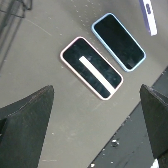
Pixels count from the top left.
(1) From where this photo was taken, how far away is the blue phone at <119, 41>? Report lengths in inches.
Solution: 16.3 inches
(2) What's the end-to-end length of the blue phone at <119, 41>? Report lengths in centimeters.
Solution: 15.6 centimeters
